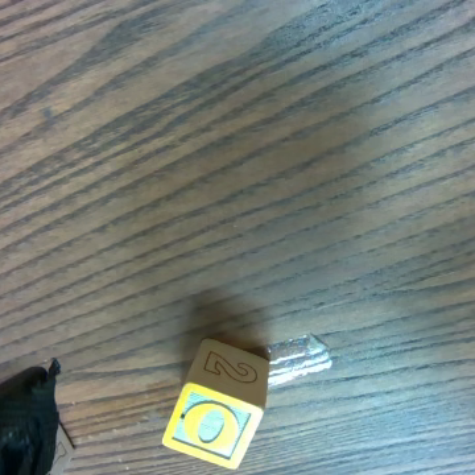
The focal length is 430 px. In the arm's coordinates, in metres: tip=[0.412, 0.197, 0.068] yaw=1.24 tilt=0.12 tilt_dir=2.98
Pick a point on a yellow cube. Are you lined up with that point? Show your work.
Yellow cube: at (219, 409)
Where the gripper would land: (286, 268)
Error right in the image: about -0.023 m
Error up in the image: about -0.042 m
Image right, in the arm's axes = (cos(yaw), sin(yaw)) = (cos(1.24), sin(1.24)) = (0.325, 0.946)
Image up, in the arm's axes = (-sin(yaw), cos(yaw)) = (-0.946, 0.325)
Move = error right * image right + error up * image up = -0.023 * (0.325, 0.946) + (-0.042) * (-0.946, 0.325) = (0.032, -0.035) m
New position = tip + move = (0.412, 0.197) + (0.032, -0.035) = (0.444, 0.162) m
Length of the move = sqrt(0.032^2 + (-0.035)^2) = 0.047 m
Lined up (within 0.02 m)? 0.047 >= 0.02, so no
